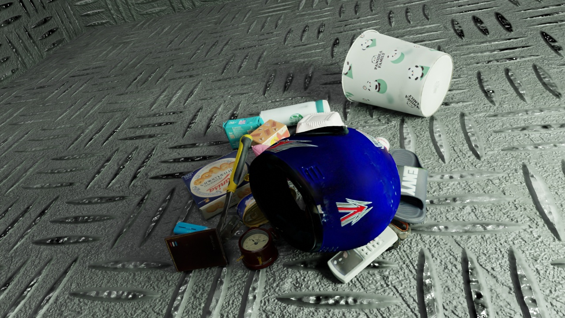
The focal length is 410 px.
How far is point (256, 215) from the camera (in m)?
0.966
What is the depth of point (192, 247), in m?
0.890
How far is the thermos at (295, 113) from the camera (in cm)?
130.7
